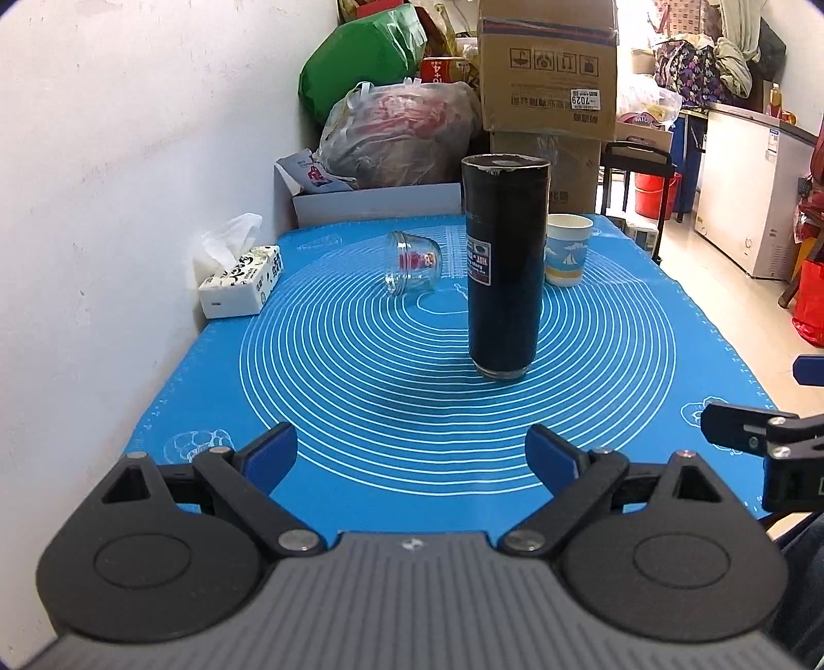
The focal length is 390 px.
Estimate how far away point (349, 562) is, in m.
0.05
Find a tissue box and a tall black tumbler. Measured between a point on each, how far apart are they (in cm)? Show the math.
Tissue box: pixel (242, 281), depth ≈ 47.2 cm
Tall black tumbler: pixel (505, 268), depth ≈ 28.9 cm
Offset in the image plane ≈ 30.0 cm
Depth offset = 47.2 - 28.9 = 18.3 cm
Straight-line distance = √(offset in the image plane² + depth offset²) = √(30.0² + 18.3²) = 35.1 cm
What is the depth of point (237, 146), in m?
0.57
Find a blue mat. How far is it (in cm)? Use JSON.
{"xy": [360, 371], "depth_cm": 38.8}
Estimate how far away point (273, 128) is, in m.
0.71
